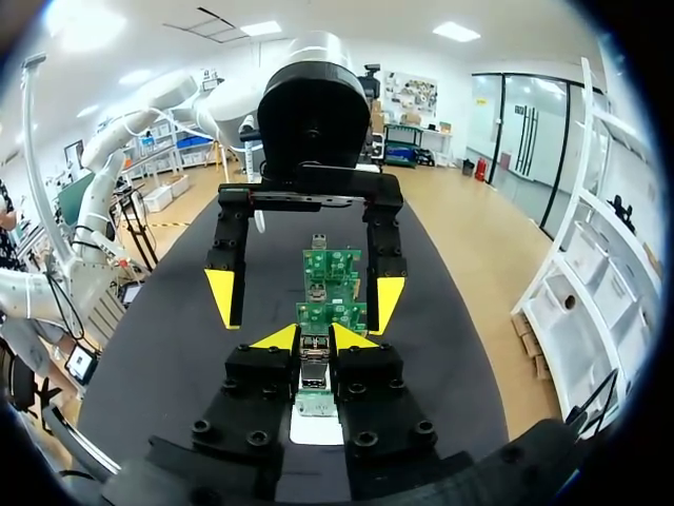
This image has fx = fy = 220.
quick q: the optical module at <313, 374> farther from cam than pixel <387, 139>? No.
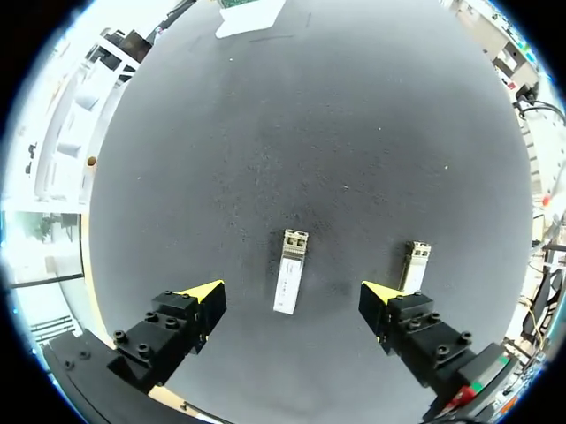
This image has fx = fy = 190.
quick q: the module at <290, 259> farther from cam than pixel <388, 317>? Yes.
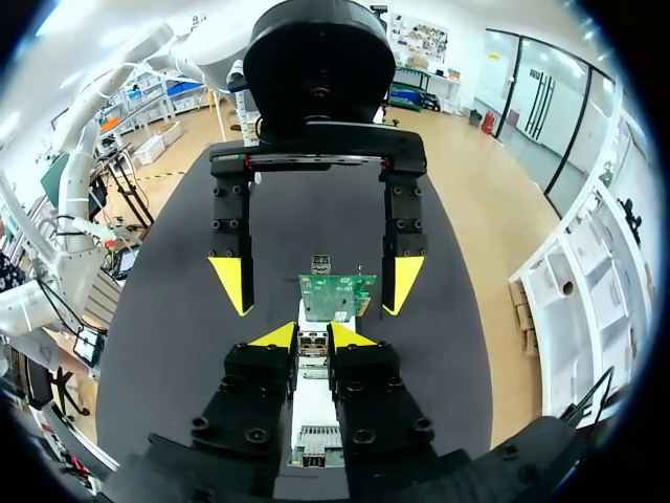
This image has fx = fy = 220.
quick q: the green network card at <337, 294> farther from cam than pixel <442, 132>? No.
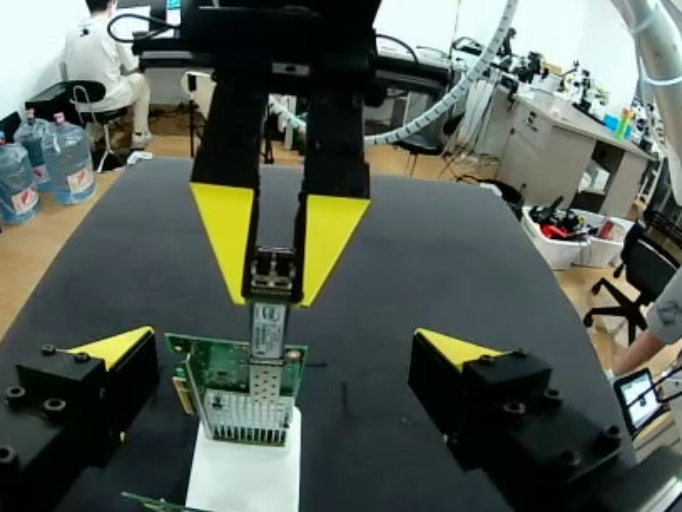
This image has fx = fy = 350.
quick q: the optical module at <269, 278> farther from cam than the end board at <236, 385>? No.
